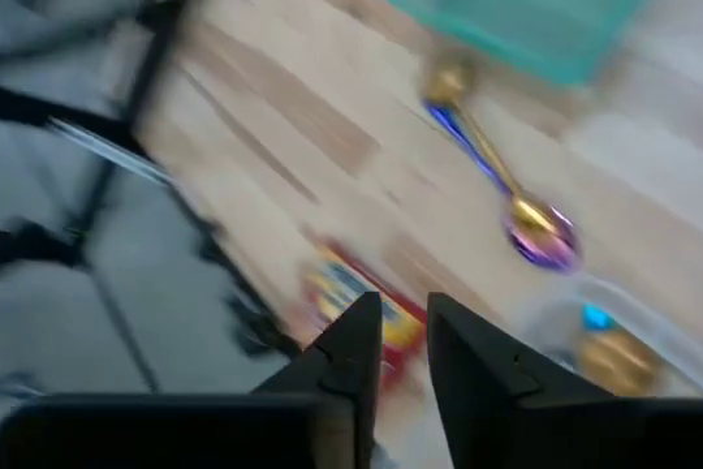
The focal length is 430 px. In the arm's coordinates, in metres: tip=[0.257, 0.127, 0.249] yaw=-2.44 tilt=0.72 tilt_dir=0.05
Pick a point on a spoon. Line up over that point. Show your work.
Spoon: at (542, 236)
Going straight down, the gripper lands at: (576, 278)
Gap right in the image ≈ -0.023 m
Gap up in the image ≈ 0.034 m
Image right, in the arm's axes = (cos(yaw), sin(yaw)) = (cos(-2.44), sin(-2.44)) = (-0.764, -0.645)
Image up, in the arm's axes = (-sin(yaw), cos(yaw)) = (0.645, -0.764)
Move = gap right × image right + gap up × image up = -0.023 × (-0.764, -0.645) + 0.034 × (0.645, -0.764) = (0.040, -0.011) m
Goal = tip + move = (0.257, 0.127) + (0.040, -0.011) = (0.297, 0.116) m
Length of the move = √(0.040² + (-0.011)²) = 0.041 m
Lined up before moving (within 0.02 m)? 0.041 ≥ 0.02, so no
